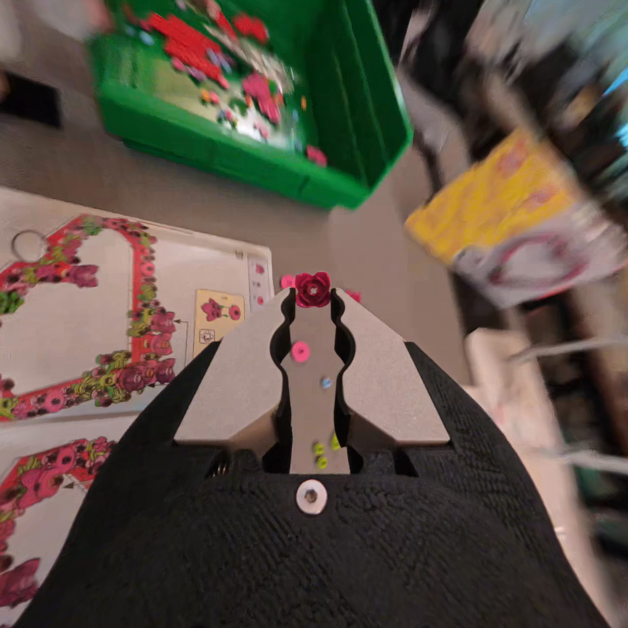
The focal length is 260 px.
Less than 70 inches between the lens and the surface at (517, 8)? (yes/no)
No

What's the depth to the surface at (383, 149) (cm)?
The surface at (383, 149) sits about 23.6 centimeters away.

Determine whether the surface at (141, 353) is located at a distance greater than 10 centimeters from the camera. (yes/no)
Yes

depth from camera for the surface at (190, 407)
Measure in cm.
Approximately 7.2 centimeters.

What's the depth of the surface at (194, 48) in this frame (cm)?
It's 25.3 centimeters away.

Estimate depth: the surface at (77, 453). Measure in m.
0.127 meters.

